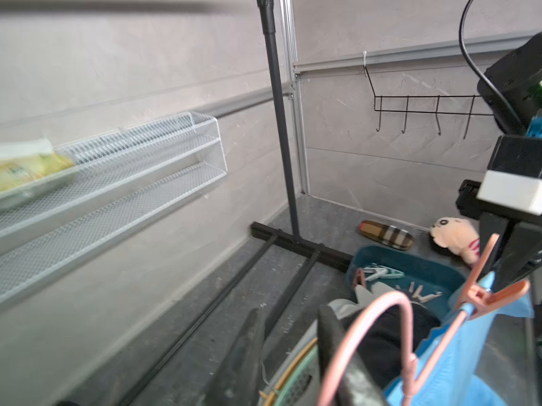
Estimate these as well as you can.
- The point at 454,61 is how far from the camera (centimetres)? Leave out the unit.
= 52
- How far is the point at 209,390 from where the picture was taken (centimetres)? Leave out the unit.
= 6
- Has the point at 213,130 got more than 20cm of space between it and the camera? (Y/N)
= Y
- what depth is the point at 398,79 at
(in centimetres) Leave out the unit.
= 62
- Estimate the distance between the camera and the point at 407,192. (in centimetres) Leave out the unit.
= 76
